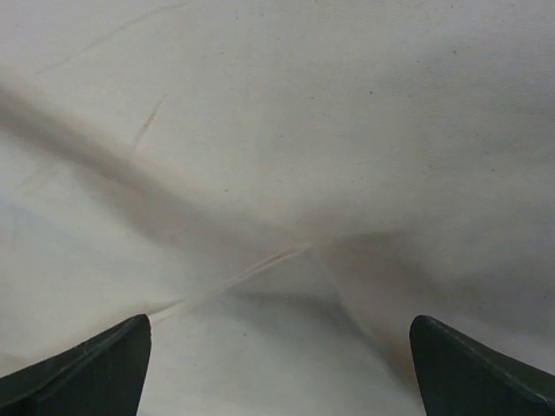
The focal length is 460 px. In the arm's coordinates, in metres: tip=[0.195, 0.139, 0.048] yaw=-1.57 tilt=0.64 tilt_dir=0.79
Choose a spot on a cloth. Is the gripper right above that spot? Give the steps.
Cloth: pixel (323, 165)
Spot straight below the gripper: (324, 282)
Error right in the image ≈ -0.002 m
Error up in the image ≈ 0.046 m
Image right, in the arm's axes = (cos(yaw), sin(yaw)) = (cos(-1.57), sin(-1.57)) = (0.001, -1.000)
Image up, in the arm's axes = (-sin(yaw), cos(yaw)) = (1.000, 0.001)
Move = error right × image right + error up × image up = -0.002 × (0.001, -1.000) + 0.046 × (1.000, 0.001) = (0.046, 0.002) m
Target = tip + move = (0.195, 0.139) + (0.046, 0.002) = (0.241, 0.141) m
Length of the move = √(0.046² + 0.002²) = 0.046 m
Lined up (within 0.02 m)? 0.046 ≥ 0.02, so no
